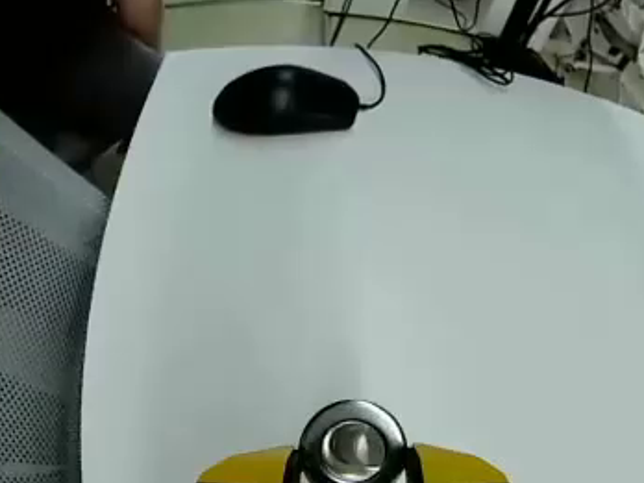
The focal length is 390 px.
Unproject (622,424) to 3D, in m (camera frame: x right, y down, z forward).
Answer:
(0.217, 0.127, 0.196)

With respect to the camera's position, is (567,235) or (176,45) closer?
(567,235)

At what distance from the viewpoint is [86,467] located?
0.168 m

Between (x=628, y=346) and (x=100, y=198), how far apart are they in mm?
416

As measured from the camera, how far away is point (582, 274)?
253 mm

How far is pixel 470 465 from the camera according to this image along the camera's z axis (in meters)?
0.083

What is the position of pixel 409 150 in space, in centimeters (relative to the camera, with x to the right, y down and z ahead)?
(6.8, -7.2, 29.5)

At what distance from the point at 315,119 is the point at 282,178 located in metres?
0.054

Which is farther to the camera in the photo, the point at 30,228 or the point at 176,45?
the point at 176,45

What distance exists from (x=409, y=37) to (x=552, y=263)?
69.15 inches

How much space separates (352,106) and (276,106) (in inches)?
2.32

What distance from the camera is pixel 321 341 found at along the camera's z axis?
0.713 ft

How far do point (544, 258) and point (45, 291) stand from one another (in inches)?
13.93

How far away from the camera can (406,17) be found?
1.769m

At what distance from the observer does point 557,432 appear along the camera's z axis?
195 mm

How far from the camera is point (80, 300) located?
0.781 feet

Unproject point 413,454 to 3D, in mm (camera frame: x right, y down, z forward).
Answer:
(26, 61, 99)

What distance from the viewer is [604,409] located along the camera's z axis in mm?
202

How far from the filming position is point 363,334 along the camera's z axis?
0.221 m

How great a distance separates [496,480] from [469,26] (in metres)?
2.200

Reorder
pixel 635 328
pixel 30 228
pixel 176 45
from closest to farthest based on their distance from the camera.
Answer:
pixel 30 228 < pixel 635 328 < pixel 176 45

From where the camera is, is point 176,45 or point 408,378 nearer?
point 408,378

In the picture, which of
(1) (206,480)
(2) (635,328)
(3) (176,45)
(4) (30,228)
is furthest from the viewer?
(3) (176,45)
